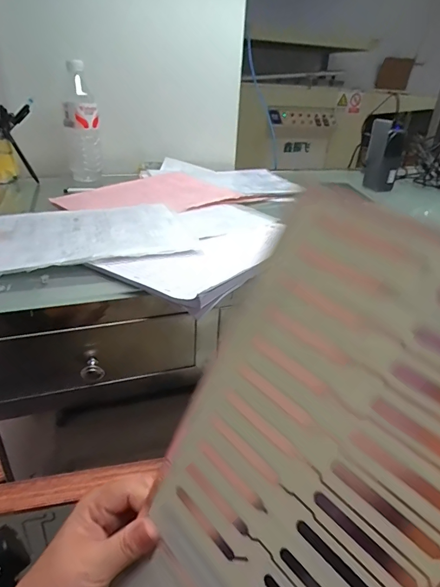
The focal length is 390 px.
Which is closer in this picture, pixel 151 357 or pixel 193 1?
pixel 151 357

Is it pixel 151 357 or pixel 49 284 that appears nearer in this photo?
pixel 49 284

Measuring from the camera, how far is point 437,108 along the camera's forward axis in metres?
1.158

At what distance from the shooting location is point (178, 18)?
1027 mm

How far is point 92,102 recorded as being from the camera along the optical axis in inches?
32.66

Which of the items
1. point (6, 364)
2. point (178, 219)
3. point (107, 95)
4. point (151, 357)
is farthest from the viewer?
point (107, 95)

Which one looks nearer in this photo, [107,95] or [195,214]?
[195,214]

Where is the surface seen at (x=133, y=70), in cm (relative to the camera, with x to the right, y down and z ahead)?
(-19.4, -50.2, 89.3)

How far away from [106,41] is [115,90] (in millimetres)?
92

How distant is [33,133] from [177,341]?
2.118ft

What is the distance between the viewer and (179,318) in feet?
1.561

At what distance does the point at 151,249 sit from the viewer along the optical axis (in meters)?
0.503

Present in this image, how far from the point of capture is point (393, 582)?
16.9 centimetres

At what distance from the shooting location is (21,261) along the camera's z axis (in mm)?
456

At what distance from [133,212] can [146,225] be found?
0.230 feet

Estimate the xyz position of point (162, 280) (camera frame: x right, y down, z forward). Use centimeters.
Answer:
(-6.9, -1.6, 46.9)

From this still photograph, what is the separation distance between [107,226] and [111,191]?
0.224 meters

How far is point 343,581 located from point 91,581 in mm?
166

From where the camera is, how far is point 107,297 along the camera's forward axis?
0.427 metres

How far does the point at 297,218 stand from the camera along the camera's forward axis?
0.238 meters

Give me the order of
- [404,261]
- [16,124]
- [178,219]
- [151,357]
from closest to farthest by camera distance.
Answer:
1. [404,261]
2. [151,357]
3. [178,219]
4. [16,124]

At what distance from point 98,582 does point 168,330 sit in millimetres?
270

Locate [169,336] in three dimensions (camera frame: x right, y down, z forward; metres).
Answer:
(-0.063, 0.053, 0.486)
